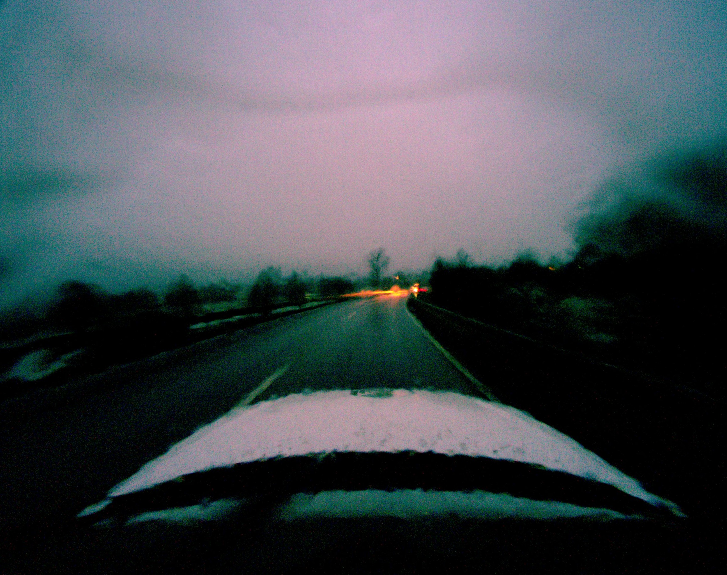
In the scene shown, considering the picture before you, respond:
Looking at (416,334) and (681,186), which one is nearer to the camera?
(681,186)

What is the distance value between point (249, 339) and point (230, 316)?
3144 mm

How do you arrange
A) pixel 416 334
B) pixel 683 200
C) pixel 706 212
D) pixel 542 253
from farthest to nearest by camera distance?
pixel 542 253 > pixel 416 334 > pixel 683 200 > pixel 706 212

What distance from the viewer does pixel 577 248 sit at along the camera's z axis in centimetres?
914

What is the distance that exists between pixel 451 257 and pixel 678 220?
23.0m

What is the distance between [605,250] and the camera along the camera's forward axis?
342 inches

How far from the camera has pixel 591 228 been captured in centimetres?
764

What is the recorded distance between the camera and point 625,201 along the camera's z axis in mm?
7375

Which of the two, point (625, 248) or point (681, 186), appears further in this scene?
point (625, 248)

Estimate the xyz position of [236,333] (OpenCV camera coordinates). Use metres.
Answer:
(-4.63, 1.65, 9.54)

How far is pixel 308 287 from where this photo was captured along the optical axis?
2073cm

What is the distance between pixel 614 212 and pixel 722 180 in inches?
82.8

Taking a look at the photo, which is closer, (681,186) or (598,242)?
(681,186)

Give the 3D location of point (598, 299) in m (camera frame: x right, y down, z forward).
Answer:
(6.48, 0.39, 7.65)

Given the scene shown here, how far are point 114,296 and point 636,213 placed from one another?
145 ft

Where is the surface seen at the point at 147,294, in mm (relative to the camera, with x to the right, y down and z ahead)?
(-26991, 1067, 33231)

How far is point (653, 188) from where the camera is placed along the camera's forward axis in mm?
6713

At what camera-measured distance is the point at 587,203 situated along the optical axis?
8682mm

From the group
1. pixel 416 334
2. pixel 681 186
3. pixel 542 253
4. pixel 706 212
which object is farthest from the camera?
pixel 542 253

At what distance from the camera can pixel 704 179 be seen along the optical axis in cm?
612

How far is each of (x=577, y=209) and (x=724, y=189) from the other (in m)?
3.09

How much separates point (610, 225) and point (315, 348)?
8.19 meters

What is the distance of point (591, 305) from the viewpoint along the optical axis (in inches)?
309
